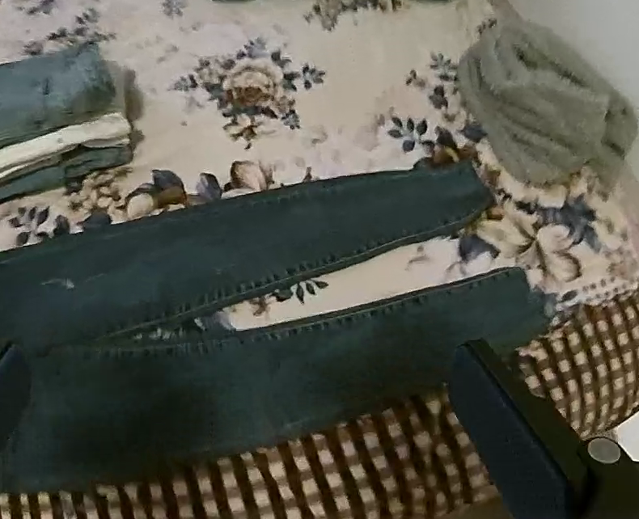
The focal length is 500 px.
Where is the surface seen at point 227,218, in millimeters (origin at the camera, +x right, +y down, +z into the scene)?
(-109, -48, 586)

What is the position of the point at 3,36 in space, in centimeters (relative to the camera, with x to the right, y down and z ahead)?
(-56.4, -39.5, 70.0)

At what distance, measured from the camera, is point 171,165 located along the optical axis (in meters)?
0.617

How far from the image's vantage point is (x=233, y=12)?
29.30 inches

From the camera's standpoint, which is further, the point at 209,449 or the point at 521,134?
the point at 521,134

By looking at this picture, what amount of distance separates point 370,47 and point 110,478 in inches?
27.19

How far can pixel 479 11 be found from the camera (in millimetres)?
789

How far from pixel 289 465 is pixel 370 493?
8.9 cm

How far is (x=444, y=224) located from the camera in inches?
23.72

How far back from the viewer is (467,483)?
480mm

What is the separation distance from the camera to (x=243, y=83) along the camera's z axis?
26.82 inches

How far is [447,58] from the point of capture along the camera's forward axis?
2.406 feet

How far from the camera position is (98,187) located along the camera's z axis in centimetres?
59.3

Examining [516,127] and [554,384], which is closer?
[554,384]

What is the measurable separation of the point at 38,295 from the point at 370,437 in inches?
16.13

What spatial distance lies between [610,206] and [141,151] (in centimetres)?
67.2

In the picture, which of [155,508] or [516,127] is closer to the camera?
[155,508]

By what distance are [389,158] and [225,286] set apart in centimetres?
27.3

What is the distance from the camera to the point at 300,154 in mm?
637

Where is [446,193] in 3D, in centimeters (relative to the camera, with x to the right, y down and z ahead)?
(16.4, -8.0, 62.0)

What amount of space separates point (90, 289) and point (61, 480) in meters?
0.225
